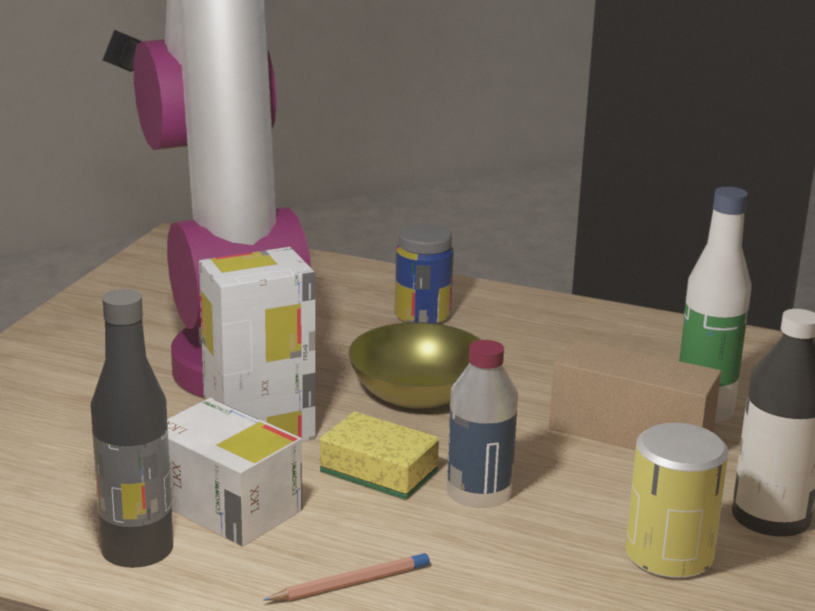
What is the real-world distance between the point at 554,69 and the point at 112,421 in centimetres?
361.6

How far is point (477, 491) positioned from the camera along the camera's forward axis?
1.298 meters

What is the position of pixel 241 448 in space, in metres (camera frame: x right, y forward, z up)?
(-0.140, 1.246, -0.121)

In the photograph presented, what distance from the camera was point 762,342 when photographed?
1625 millimetres

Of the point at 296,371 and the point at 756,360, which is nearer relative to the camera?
the point at 296,371

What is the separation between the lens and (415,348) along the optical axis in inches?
60.62

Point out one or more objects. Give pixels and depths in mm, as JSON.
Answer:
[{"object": "can", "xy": [676, 500], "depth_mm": 1181}, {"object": "bottle", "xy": [780, 435], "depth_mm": 1238}]

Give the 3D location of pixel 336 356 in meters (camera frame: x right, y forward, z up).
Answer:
(-0.076, 1.568, -0.054)

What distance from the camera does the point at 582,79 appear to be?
15.340 feet

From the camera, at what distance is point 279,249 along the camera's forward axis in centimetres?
137.9

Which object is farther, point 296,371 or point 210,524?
point 296,371

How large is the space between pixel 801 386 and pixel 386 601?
385 mm

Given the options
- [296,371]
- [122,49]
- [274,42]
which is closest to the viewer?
[296,371]

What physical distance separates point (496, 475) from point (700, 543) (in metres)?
0.191

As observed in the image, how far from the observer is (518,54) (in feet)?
14.823

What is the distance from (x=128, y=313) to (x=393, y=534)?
30.8 cm

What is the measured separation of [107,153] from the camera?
398.9 cm

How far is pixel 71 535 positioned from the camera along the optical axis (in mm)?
1251
